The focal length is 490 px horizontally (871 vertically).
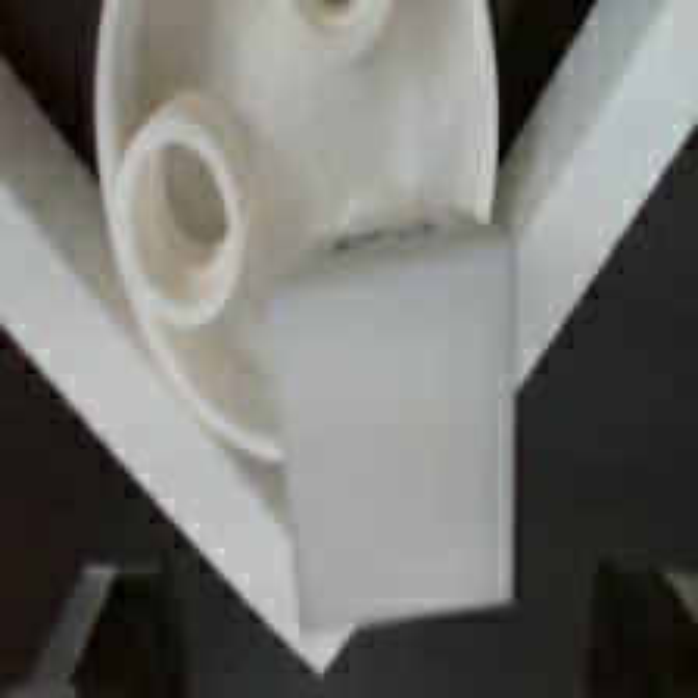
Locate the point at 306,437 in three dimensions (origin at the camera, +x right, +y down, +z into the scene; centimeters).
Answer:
(-0.7, 0.8, 7.5)

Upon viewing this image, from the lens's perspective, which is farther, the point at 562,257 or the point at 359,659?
the point at 359,659

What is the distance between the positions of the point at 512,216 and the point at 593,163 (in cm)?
2.2

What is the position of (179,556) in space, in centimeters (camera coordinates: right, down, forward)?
(-6.8, 4.7, 19.2)

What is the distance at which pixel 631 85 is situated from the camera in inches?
4.94

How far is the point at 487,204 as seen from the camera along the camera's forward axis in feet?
0.437

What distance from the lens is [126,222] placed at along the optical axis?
128 millimetres

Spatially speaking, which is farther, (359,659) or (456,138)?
(359,659)

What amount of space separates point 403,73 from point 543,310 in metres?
0.055

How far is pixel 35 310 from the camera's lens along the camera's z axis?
132 mm

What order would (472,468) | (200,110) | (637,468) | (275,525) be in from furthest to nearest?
(637,468)
(275,525)
(200,110)
(472,468)

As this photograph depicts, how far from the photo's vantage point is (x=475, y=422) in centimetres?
7.5

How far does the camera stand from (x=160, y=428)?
0.143m

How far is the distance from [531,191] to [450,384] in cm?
8.0

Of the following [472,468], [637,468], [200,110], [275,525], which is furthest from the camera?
[637,468]

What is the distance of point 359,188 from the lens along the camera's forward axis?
15.0 centimetres

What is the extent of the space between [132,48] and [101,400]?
0.181 feet

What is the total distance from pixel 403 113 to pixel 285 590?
92mm

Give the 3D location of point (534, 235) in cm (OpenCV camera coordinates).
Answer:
(4.9, -1.7, 13.4)

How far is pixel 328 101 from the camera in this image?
14.3cm

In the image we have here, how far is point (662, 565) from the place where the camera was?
0.205 metres

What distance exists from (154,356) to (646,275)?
6.40 inches

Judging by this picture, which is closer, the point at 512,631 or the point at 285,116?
the point at 285,116
